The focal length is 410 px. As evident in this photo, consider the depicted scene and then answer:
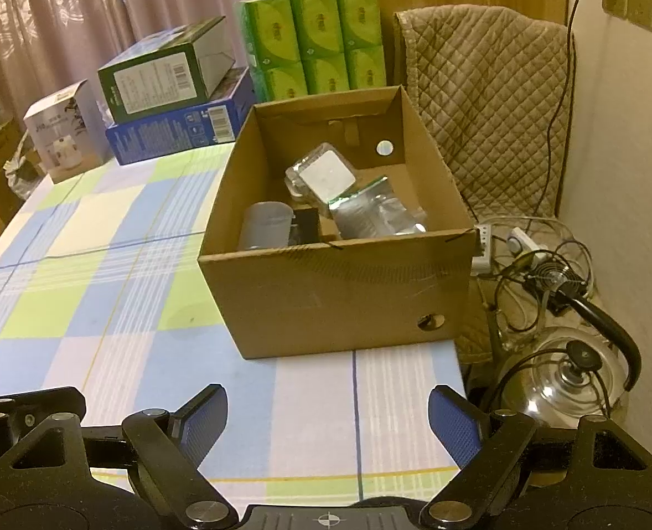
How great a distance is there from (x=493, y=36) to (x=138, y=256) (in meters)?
0.81

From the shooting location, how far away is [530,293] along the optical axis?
80.0 cm

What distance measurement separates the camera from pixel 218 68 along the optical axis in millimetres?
770

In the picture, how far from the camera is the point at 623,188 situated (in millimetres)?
683

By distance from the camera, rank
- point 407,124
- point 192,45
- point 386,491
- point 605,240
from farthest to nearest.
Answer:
point 605,240 > point 192,45 > point 407,124 > point 386,491

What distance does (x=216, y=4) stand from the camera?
1.44 m

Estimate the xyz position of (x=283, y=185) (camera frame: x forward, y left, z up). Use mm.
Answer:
(619, 65, 120)

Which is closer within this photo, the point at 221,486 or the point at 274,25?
the point at 221,486

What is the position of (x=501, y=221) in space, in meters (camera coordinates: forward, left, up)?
(0.964, -0.433, 0.113)

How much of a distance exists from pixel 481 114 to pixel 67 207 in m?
0.90

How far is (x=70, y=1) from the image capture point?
128.5cm

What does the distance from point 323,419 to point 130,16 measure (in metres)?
1.77

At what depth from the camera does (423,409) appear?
33.4 cm

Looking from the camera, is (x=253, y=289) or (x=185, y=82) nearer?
(x=253, y=289)

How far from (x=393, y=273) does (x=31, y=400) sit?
260 mm

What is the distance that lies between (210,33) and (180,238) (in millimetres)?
452

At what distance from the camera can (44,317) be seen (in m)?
0.49

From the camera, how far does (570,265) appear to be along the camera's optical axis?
2.753 feet

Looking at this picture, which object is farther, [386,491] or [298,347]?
[298,347]

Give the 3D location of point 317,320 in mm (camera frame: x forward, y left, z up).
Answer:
(357, 7, -48)

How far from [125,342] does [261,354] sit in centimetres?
17.6

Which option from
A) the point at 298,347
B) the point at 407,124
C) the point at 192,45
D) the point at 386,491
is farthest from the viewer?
the point at 192,45

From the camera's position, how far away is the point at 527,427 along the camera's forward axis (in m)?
0.08
